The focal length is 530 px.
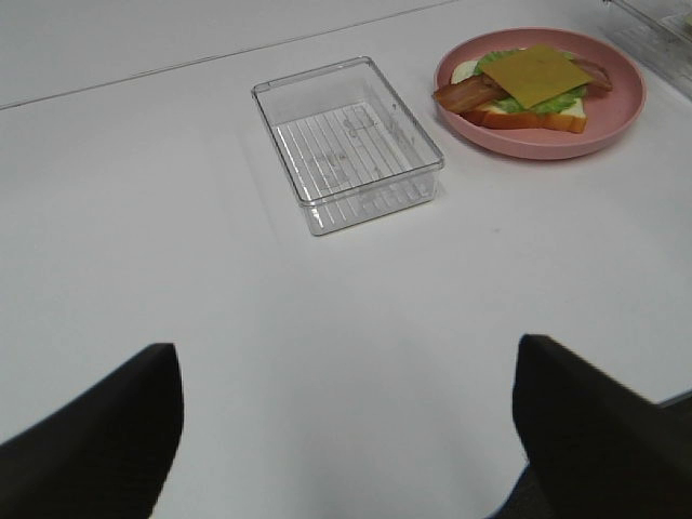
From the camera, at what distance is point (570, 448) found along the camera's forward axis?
0.316 ft

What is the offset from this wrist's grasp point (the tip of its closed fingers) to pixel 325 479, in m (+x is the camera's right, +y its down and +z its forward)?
(-0.011, 0.121, 0.217)

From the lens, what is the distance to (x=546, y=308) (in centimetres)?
41.0

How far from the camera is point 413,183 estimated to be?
1.553 ft

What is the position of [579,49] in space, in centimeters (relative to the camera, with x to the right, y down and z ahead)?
(26.2, -20.8, 60.1)

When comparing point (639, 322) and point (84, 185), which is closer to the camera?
point (639, 322)

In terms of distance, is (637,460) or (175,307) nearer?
(637,460)

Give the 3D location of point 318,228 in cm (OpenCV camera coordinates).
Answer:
(-2.3, -0.6, 47.7)

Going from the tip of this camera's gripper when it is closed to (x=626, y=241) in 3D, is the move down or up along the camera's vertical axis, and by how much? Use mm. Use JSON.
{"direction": "up", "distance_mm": 27}

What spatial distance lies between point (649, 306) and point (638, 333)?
0.028 m

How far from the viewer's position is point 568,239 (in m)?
0.454

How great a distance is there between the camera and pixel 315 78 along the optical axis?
1.869 ft

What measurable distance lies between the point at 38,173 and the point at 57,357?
0.777ft

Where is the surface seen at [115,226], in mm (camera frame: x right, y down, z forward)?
(-213, -9, 499)

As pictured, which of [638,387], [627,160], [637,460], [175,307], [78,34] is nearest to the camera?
[637,460]

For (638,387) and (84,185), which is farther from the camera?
(84,185)

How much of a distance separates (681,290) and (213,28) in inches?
24.98

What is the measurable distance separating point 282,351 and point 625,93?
43.3cm

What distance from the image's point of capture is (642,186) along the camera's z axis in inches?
19.21

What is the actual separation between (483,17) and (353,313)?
1.588 feet

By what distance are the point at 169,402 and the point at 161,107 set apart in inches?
22.40

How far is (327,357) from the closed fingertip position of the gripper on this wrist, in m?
0.281

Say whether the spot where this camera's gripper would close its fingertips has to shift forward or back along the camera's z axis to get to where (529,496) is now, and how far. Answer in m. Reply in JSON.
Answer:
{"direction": "forward", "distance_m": 0.202}

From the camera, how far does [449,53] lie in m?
0.600

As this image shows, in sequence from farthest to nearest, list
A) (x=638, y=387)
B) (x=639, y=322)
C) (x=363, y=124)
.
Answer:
(x=363, y=124), (x=639, y=322), (x=638, y=387)

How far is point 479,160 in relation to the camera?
0.528 metres

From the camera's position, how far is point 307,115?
1.947 feet
